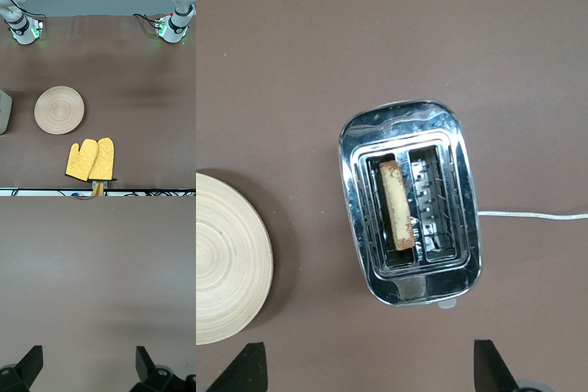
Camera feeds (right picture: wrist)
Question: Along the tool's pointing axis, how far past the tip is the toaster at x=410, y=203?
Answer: Around 279 mm

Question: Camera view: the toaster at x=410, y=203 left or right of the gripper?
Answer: Right

